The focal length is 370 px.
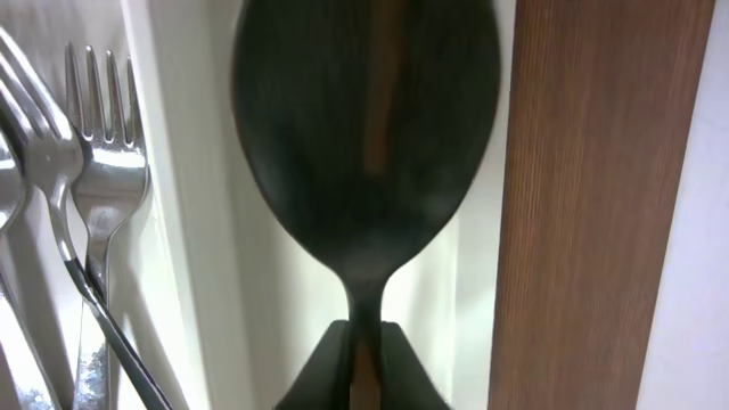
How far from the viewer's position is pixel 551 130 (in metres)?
0.205

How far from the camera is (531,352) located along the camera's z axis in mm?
238

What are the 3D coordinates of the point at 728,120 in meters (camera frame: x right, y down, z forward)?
(0.218, -0.050, 0.218)

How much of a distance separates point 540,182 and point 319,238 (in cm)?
17.1

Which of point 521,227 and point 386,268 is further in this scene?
point 521,227

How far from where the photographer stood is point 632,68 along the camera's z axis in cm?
21.2

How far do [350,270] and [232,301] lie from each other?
0.326 ft

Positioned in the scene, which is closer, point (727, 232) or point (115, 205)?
point (115, 205)

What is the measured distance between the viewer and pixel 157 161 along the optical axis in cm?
11.3

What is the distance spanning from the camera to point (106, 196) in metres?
0.144

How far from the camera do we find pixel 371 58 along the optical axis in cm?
7.5

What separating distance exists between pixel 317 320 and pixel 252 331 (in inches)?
1.25

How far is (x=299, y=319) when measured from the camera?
0.602 ft

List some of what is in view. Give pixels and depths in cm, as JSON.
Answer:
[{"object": "white tray wall", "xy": [195, 228], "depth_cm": 12.9}, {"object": "forks", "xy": [103, 171], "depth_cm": 14.2}]

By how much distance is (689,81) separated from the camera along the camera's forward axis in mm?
226

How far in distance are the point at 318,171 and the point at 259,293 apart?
0.373 ft

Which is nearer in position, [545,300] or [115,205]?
[115,205]

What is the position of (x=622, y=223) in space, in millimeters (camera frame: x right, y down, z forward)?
(171, 13, 240)
